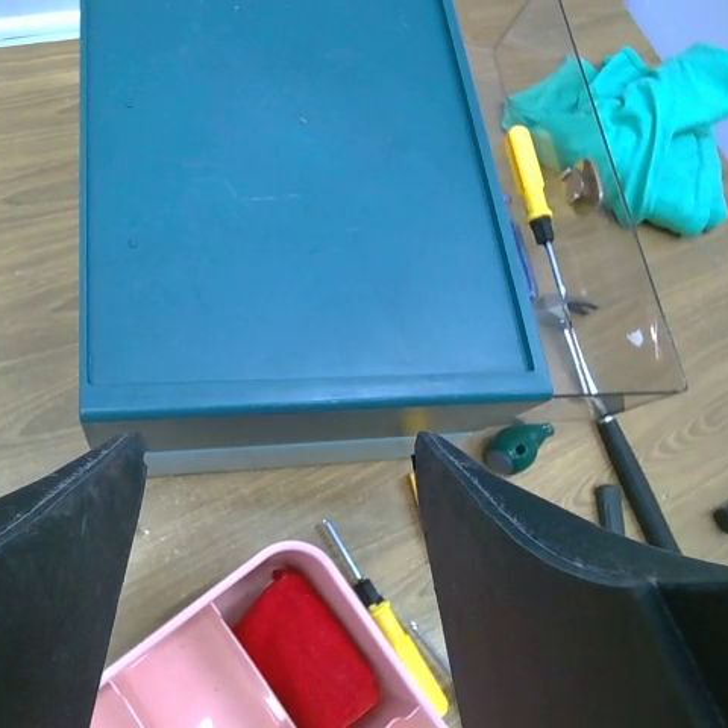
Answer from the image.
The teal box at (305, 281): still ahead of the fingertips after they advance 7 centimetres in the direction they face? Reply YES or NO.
YES
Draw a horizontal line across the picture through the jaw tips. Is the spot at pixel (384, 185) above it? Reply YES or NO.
YES.
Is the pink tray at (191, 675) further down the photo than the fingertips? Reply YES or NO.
YES.
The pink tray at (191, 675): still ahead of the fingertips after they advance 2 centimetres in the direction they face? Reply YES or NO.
NO
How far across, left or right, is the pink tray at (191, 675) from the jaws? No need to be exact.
Something like 6 centimetres to the left.
